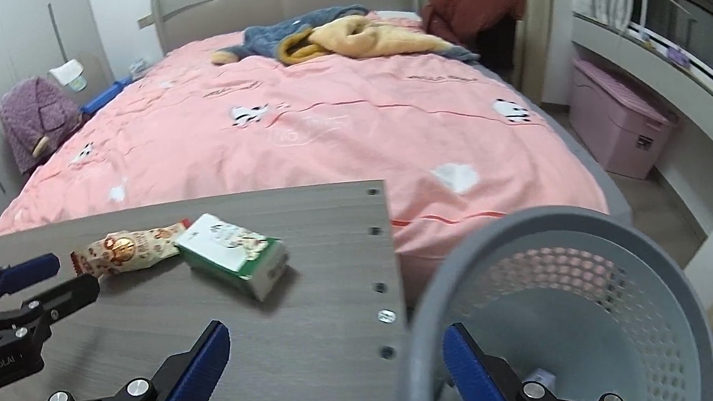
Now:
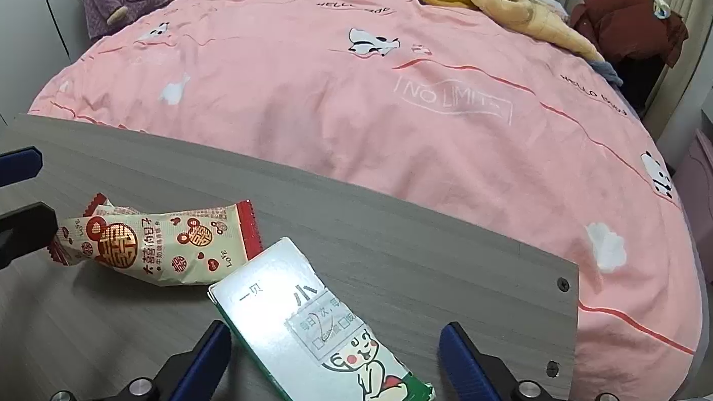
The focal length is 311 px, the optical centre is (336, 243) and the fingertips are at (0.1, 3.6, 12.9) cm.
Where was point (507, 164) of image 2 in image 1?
[354, 156]
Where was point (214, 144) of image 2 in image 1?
[156, 204]
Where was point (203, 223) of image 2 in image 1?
[166, 229]
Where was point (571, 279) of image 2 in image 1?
[378, 187]
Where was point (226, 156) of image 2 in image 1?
[165, 205]
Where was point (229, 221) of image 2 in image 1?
[179, 228]
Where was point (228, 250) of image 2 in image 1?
[182, 238]
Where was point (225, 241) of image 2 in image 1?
[179, 235]
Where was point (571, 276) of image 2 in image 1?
[378, 186]
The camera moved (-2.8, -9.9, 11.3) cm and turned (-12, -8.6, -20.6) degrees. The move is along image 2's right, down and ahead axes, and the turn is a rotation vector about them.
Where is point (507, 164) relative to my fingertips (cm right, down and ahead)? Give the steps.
Match in image 1: (354, 156)
Lens distortion: too large to triangulate
Depth by eye: about 26.4 cm
Right of the camera: about 16.6 cm
Down from the camera: about -7.7 cm
From the fingertips = (right, down, depth) - fingertips = (16.6, -7.7, 26.4) - (0.1, 3.6, 12.9) = (16.5, -11.3, 13.5) cm
Between the fingers? no
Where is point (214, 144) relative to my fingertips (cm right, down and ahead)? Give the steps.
Match in image 1: (156, 204)
Lens distortion: too large to triangulate
Depth by eye: about 29.3 cm
Right of the camera: about -12.7 cm
Down from the camera: about -10.2 cm
From the fingertips = (right, down, depth) - fingertips = (-12.7, -10.2, 29.3) - (0.1, 3.6, 12.9) = (-12.8, -13.8, 16.4) cm
Between the fingers? no
